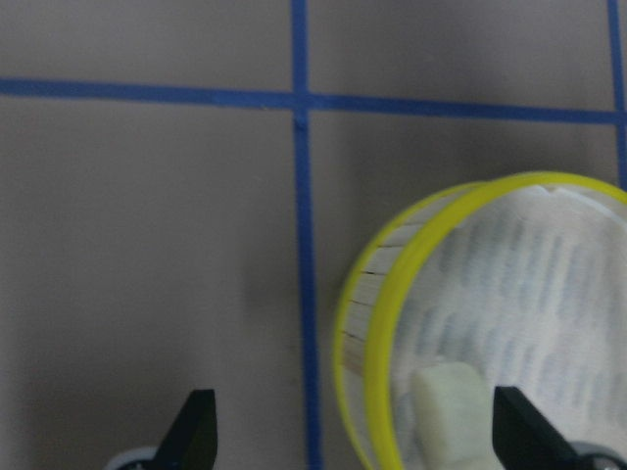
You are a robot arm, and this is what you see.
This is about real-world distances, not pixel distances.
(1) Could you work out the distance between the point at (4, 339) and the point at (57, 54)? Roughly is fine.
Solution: My estimate is 15 centimetres.
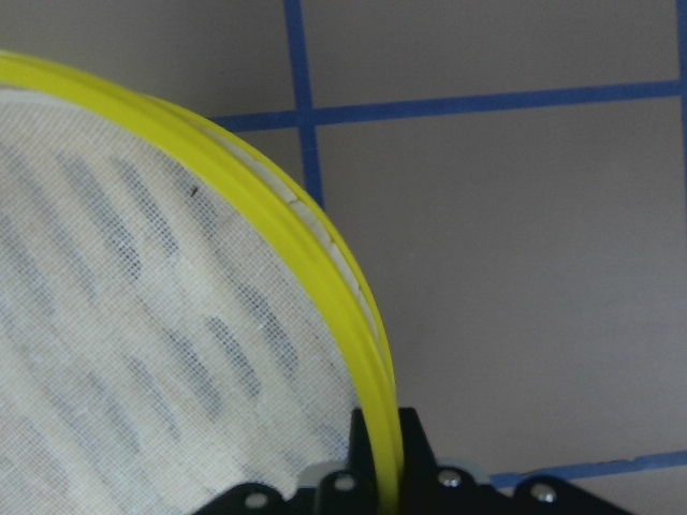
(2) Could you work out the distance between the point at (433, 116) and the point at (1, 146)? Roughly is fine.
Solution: My estimate is 22 centimetres.
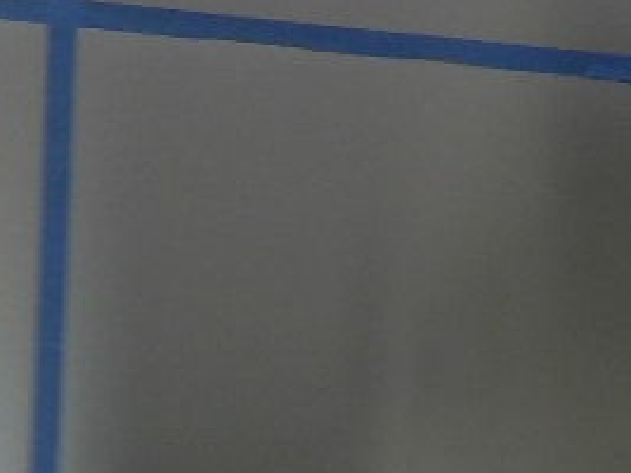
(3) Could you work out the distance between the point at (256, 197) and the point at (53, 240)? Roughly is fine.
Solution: My estimate is 7 centimetres.
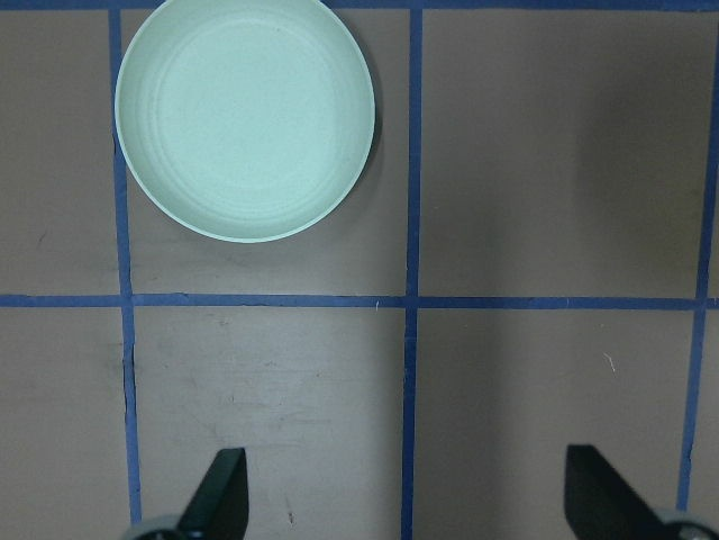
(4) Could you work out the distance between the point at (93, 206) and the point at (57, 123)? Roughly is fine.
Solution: My estimate is 7 centimetres.
